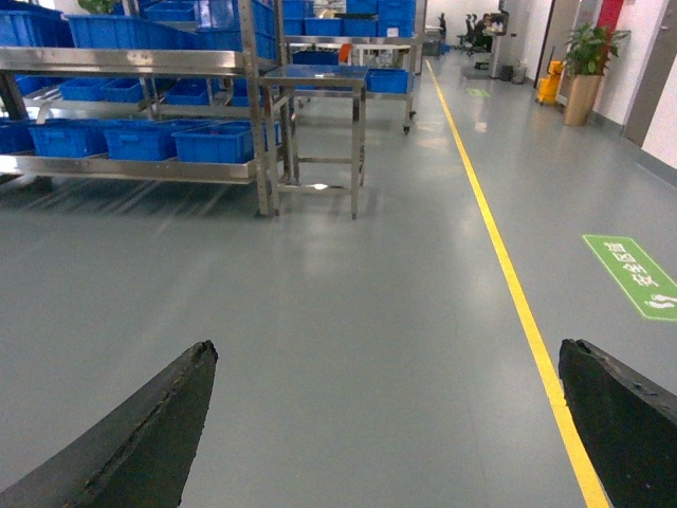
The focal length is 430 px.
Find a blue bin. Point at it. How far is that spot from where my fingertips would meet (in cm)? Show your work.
Where the fingertips would meet: at (382, 358), depth ≈ 10.1 cm
Blue bin: at (219, 142), depth ≈ 222.4 cm
Ahead = object depth - fingertip depth = 222.4 - 10.1 = 212.3 cm
Right of the fingertips ≈ -66.4 cm
Down from the fingertips ≈ -65.0 cm
Distance = √(ahead² + right² + down²) = √(212.3² + (-66.4)² + (-65.0)²) = 231.7 cm
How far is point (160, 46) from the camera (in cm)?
227.9
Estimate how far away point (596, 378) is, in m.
0.086
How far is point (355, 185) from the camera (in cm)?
242.7
